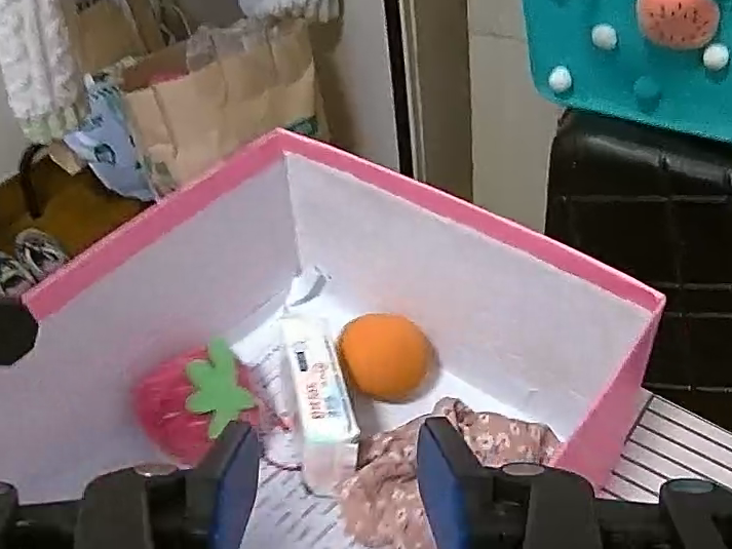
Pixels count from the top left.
**Question:** If a robot misplaced the red plush strawberry at (196, 393) onto the orange ball at (385, 357)'s location, which direction in the image fixes it, left or right?
**Answer:** left

**Question:** If a robot sorting these two by position mixed up its rule and ordered them right-to-left instead of left-to-right, which comes first, the red plush strawberry at (196, 393) or the orange ball at (385, 357)?
**Answer:** the orange ball

